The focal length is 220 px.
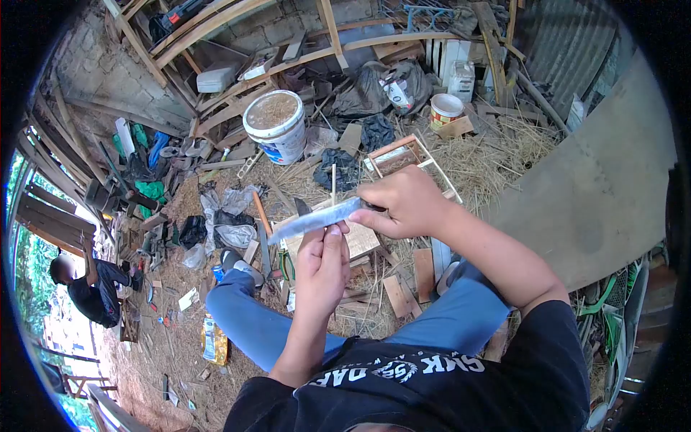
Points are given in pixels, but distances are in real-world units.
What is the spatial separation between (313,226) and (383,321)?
0.748 metres

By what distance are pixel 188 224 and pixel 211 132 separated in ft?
2.119

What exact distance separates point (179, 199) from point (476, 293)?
160.2 cm

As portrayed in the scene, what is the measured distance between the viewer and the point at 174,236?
1.044 metres

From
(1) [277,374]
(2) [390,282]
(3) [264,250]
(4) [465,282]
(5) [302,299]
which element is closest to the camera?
(5) [302,299]

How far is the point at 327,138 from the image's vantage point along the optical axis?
1.155m

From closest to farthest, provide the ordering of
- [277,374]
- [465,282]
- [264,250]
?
1. [277,374]
2. [465,282]
3. [264,250]

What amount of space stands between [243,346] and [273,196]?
0.832 meters

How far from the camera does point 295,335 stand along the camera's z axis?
263 millimetres

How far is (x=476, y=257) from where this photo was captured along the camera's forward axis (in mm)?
268

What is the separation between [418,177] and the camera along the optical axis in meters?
0.277

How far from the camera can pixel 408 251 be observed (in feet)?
3.074

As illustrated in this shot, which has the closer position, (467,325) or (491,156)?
(467,325)

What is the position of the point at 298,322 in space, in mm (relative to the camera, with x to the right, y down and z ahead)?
(-62, 133, 257)

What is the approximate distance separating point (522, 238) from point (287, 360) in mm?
865

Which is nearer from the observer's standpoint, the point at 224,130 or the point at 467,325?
the point at 467,325

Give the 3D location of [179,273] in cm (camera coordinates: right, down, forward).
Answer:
(-108.0, 34.8, 109.4)

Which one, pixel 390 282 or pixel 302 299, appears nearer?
pixel 302 299

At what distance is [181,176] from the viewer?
4.286 ft

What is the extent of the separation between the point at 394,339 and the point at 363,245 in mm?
312

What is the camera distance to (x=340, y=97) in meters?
1.224

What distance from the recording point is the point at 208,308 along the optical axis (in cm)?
48.4

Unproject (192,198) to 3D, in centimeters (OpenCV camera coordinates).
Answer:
(-99.2, -13.2, 116.8)
